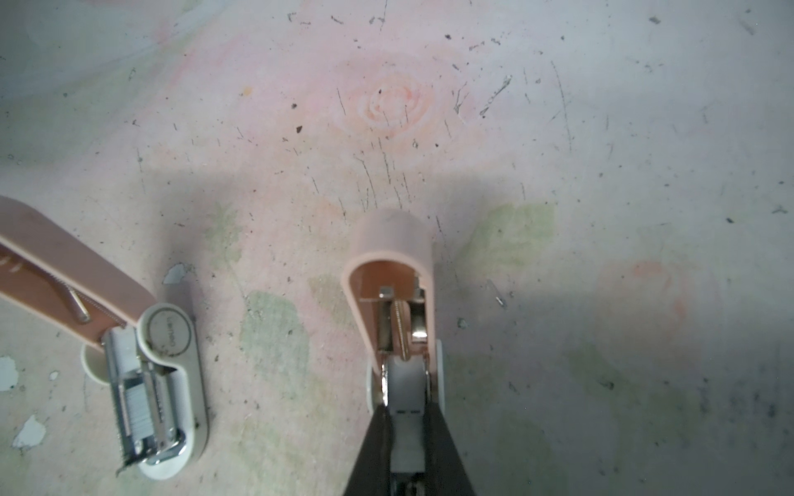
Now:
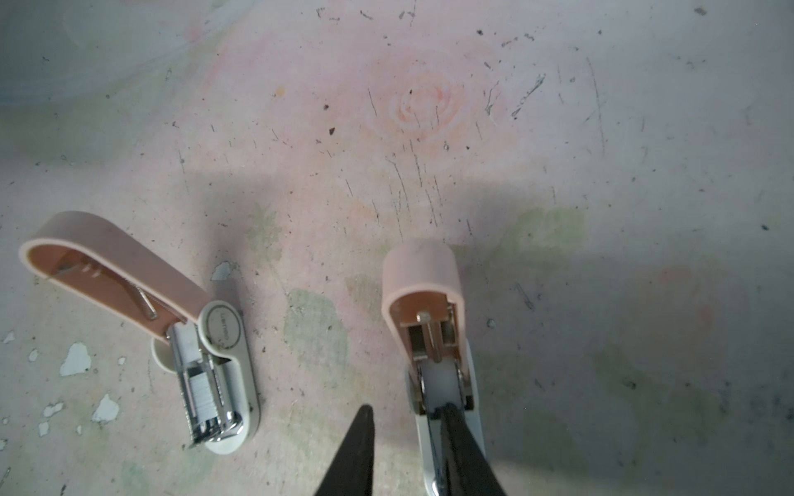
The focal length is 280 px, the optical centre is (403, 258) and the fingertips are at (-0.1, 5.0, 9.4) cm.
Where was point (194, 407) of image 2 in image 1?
[128, 424]
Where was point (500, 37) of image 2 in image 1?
[468, 42]
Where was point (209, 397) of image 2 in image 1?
[146, 411]
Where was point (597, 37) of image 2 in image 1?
[560, 42]
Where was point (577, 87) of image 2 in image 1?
[543, 88]
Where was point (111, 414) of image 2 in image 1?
[35, 438]
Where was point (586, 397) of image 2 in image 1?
[563, 400]
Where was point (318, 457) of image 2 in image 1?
[272, 479]
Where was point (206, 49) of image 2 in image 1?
[173, 50]
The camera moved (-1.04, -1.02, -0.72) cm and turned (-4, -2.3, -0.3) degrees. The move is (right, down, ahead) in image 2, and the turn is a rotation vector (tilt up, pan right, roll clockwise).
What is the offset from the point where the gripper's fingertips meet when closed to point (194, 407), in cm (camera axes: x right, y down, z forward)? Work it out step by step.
Match in image 1: (128, 424)
Lens distortion: small
With the camera's turn undone = (128, 424) rotated by (4, 2.3, 0.3) degrees = (158, 392)
Parallax in x = 158 − 194 = -36 px
Pixels from centre = 158 − 403 = -245 px
Depth = (focal length × move right − pixels from centre × move ahead) / parallax = (280 × (-1.04) − (-245) × (-0.72)) / (-36) = (-291.2 − 176.4) / (-36) = -467.6 / (-36) = 13.0 cm
Right of the camera ≈ -9.8 cm
Down from the camera ≈ 6.4 cm
From the fingertips = (right, down, depth) − fingertips = (-9.8, 6.4, 13.0) − (-0.1, 5.0, 9.4) = (-9.7, 1.4, 3.6) cm
Between the fingers? no
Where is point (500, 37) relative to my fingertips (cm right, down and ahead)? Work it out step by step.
Match in image 1: (468, 42)
Lens distortion: small
With the camera's turn undone = (468, 42) rotated by (4, 2.3, 0.3) degrees = (486, 7)
Parallax in y = 7 − 37 = -30 px
Pixels from centre = 7 − 258 = -251 px
Depth = (focal length × move down − pixels from centre × move ahead) / parallax = (280 × (-1.02) − (-251) × (-0.72)) / (-30) = (-285.6 − 180.72) / (-30) = -466.32 / (-30) = 15.5 cm
Right of the camera ≈ 5.4 cm
Down from the camera ≈ -11.5 cm
From the fingertips = (right, down, depth) − fingertips = (5.4, -11.5, 15.5) − (-0.1, 5.0, 9.4) = (5.5, -16.5, 6.1) cm
Between the fingers? no
